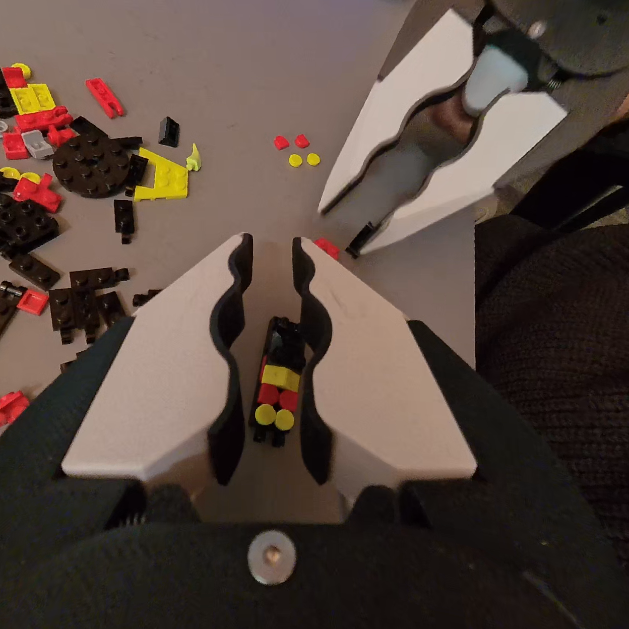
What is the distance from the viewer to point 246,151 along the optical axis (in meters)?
0.22

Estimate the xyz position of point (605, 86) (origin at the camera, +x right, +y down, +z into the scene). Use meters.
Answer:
(0.117, -0.095, 0.169)

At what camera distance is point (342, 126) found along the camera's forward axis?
10.60 inches

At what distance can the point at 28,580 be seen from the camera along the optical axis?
4.8cm

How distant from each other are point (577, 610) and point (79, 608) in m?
0.06

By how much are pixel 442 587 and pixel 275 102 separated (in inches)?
10.39

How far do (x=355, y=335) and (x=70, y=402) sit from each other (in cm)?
5.8

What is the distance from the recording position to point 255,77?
0.818ft

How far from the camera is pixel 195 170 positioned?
200 millimetres

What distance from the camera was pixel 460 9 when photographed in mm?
169

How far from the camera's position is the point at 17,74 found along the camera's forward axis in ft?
0.55

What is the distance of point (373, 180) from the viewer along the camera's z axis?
26.3 cm

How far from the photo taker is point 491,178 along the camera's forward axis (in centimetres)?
17.9

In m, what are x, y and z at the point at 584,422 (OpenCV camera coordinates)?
(0.106, 0.041, 0.178)

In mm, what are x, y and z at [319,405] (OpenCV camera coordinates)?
(0, 16, 77)
